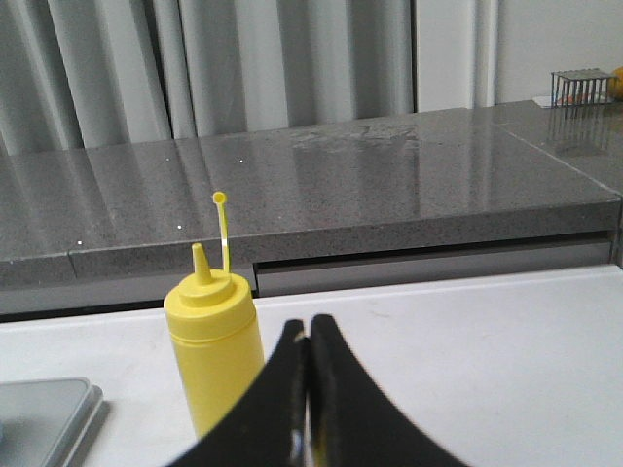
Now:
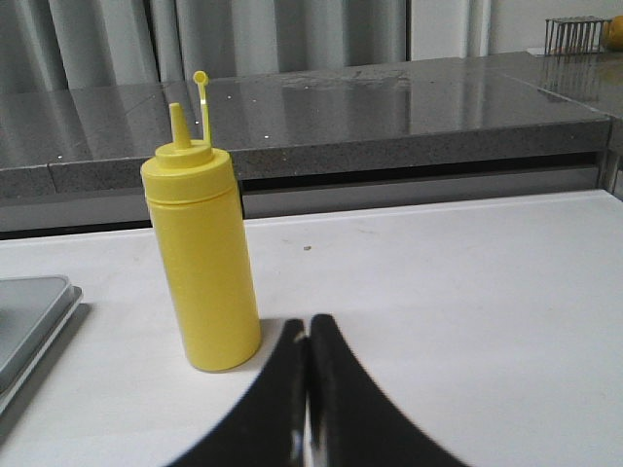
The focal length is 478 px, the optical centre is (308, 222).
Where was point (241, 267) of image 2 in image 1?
hidden
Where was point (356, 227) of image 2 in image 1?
[370, 309]
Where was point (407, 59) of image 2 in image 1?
[414, 108]
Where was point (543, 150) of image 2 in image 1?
[554, 230]
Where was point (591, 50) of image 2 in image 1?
[598, 100]
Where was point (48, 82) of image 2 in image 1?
[64, 139]
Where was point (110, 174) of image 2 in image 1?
[128, 259]
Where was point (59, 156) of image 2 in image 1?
[79, 241]
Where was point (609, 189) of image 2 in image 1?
[621, 264]
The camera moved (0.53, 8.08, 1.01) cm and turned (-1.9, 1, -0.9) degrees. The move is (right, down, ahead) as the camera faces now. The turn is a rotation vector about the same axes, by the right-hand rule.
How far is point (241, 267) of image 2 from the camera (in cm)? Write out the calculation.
Match in image 1: hidden, so can't triangulate
Estimated depth ≈ 36.0 cm
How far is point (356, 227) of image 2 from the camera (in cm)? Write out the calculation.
Match in image 1: (370, 309)
Lens distortion: small
Corrected for the turn = (370, 309) rotated by (1.9, -1, 0.9) degrees = (360, 293)
Parallax in y = 293 − 227 = 66 px
Pixels from centre = 293 − 222 = 71 px
Depth = (focal length × move down − pixels from centre × move ahead) ÷ parallax = (478 × 8.08 − 71 × 1.01) ÷ 66 = (3862.24 − 71.71) ÷ 66 = 3790.53 ÷ 66 = 57.4 cm
